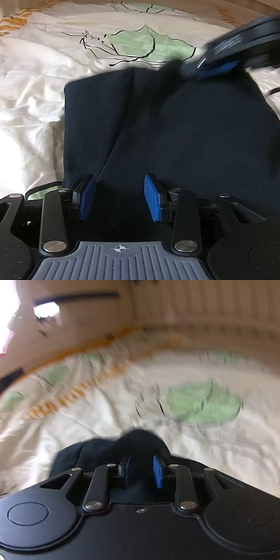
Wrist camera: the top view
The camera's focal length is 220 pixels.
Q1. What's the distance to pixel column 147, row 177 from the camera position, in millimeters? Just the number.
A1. 129

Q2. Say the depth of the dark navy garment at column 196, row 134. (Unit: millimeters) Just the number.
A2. 163

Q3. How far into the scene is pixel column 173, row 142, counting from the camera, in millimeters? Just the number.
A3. 162

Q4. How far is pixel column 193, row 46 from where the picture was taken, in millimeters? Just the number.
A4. 536

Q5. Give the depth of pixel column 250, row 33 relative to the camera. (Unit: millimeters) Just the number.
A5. 125

